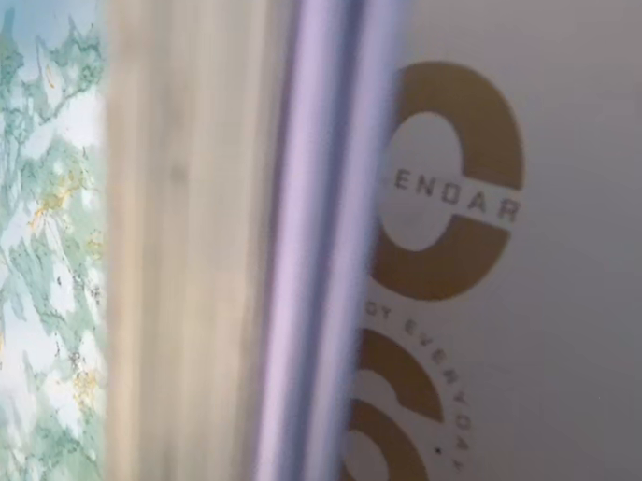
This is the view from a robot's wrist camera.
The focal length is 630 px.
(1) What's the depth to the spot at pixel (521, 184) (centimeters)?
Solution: 10.9 cm
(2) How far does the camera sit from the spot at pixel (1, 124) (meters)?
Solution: 0.300 m
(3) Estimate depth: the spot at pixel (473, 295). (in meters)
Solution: 0.117 m
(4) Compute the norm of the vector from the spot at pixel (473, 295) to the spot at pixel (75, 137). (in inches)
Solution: 6.7 in
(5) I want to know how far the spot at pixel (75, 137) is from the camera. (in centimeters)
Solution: 23.1 cm
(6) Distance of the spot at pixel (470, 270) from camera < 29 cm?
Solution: Yes
